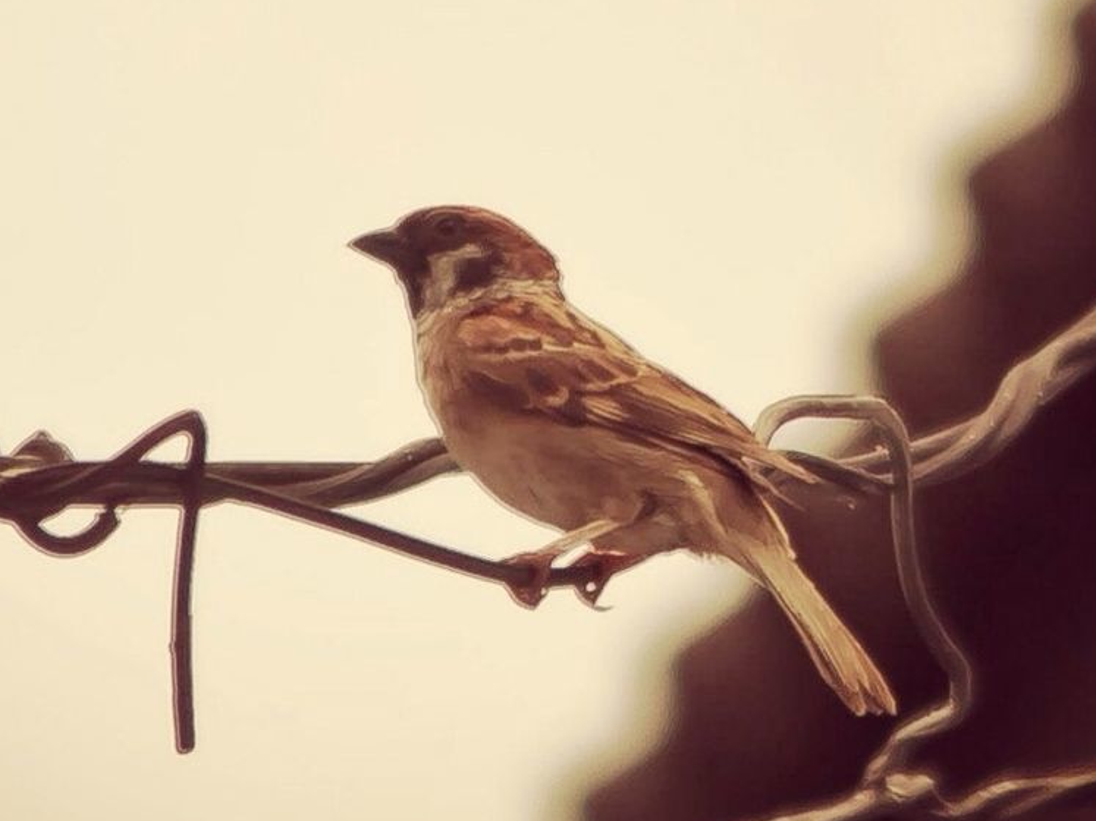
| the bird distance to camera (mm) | 541 |
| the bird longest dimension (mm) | 130 |
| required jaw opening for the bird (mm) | 49 |
